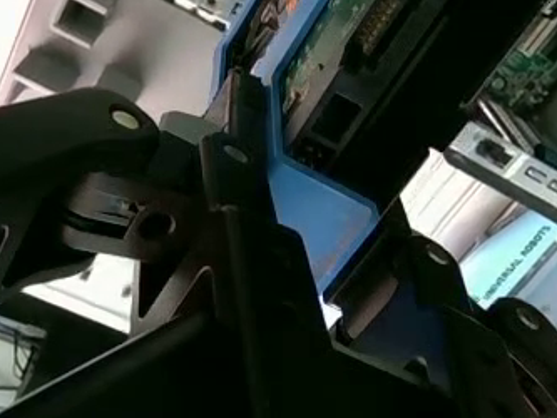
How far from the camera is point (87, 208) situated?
107 mm

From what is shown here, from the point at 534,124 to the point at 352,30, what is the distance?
378 millimetres

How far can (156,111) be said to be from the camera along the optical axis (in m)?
0.484

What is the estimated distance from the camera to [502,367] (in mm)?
100

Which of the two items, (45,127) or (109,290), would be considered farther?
(109,290)

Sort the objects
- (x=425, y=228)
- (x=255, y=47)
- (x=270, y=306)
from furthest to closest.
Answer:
1. (x=425, y=228)
2. (x=255, y=47)
3. (x=270, y=306)

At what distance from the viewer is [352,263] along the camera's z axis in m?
0.141

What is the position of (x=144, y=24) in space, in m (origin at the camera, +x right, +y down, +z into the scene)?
(-0.093, -0.128, 0.452)

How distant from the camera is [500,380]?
0.097 m

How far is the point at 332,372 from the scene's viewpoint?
81 millimetres

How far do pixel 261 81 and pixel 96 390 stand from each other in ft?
0.341

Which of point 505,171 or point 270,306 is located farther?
point 505,171

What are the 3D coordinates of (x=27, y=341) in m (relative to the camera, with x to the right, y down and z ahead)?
(-0.525, 0.278, 1.372)

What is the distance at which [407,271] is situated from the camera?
126 millimetres

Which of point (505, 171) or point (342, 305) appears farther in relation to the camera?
point (505, 171)

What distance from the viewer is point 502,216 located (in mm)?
547

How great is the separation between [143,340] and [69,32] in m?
0.378

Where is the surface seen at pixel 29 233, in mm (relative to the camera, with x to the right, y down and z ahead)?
(-39, 4, 101)

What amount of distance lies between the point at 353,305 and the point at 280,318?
2.15 inches

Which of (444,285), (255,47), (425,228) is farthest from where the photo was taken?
(425,228)

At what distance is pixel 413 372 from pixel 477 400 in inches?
0.64

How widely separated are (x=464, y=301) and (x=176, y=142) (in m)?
0.060

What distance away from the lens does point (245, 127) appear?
0.440ft
